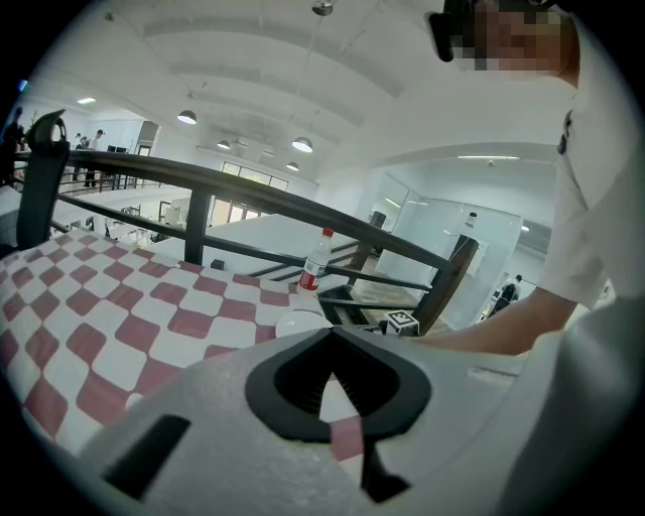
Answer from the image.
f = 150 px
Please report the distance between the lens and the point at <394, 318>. It's roughly 36.8 centimeters from the lens.
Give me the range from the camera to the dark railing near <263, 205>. That's 48.3 centimeters.
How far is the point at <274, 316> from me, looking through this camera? Close to 37.7 centimeters.
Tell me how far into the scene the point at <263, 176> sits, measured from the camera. 595.3 centimeters.
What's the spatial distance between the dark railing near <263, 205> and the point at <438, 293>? Roughly 152.9 centimeters.
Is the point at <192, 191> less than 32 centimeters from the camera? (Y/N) N
